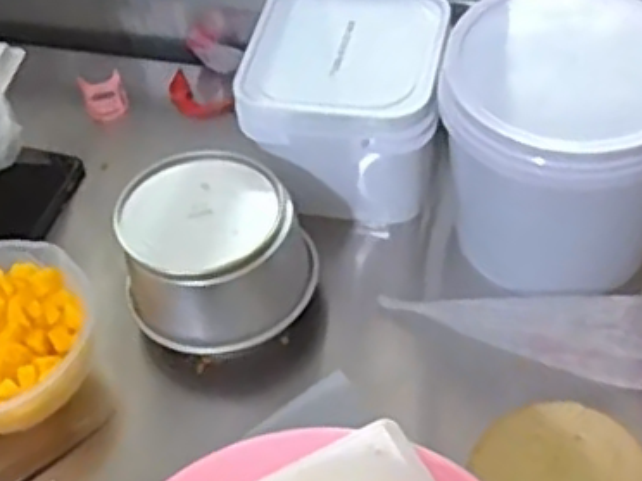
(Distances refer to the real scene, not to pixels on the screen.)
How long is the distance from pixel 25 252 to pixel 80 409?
0.133 m

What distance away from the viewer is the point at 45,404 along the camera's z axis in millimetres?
738

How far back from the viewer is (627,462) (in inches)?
27.81

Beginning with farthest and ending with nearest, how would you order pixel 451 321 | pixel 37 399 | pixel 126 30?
pixel 126 30
pixel 451 321
pixel 37 399

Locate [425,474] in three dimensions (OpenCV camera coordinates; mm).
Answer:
(63, 140, 586)

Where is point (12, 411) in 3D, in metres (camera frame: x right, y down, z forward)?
(-0.220, 0.122, 0.711)

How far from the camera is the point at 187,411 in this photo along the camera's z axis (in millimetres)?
847

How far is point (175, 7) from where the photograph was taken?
1.059 metres

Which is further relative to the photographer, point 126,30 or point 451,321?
point 126,30

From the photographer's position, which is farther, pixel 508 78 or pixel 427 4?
pixel 427 4

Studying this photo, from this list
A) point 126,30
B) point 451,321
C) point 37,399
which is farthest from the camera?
point 126,30

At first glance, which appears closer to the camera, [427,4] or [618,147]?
[618,147]

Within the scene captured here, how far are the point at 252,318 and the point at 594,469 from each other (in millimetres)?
287

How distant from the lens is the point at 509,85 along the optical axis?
2.510 feet

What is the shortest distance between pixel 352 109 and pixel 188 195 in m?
0.150

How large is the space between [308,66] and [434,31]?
11.0cm

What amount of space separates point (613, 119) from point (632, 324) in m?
0.161

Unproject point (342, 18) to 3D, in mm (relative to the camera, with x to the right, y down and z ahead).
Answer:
(19, -194, 862)

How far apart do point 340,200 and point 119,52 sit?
1.198ft

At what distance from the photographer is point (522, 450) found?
71.7 cm

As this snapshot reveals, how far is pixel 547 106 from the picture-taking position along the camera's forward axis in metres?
0.748

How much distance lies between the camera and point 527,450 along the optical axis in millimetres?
716

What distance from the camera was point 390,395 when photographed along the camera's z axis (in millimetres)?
1054
